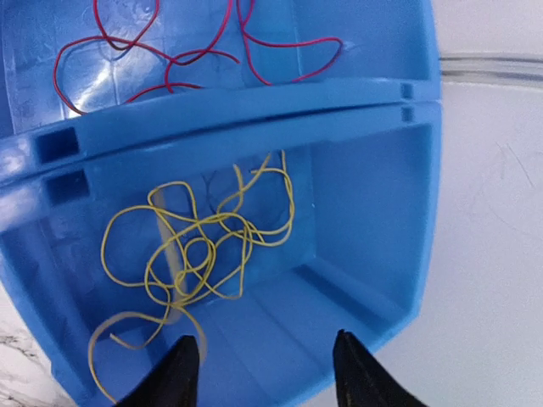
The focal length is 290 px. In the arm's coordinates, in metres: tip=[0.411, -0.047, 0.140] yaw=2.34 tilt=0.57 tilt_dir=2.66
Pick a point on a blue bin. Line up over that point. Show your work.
Blue bin: at (349, 270)
Where the gripper would land: (174, 238)
Offset right in the picture ≈ 0.122 m
Offset up in the picture ≈ -0.040 m
Picture right, in the arm's axes = (cos(yaw), sin(yaw)) = (cos(2.34), sin(2.34)) = (-0.696, 0.718)
Picture up, in the arm's axes = (-sin(yaw), cos(yaw)) = (-0.718, -0.696)
Move = offset right × picture right + offset up × picture up = 0.122 × (-0.696, 0.718) + (-0.040) × (-0.718, -0.696) = (-0.056, 0.115) m
Target = tip + move = (0.411, -0.047) + (-0.056, 0.115) = (0.355, 0.068) m
Distance to move = √((-0.056)² + 0.115²) = 0.128 m
Already lined up (within 0.02 m)? 0.128 ≥ 0.02, so no
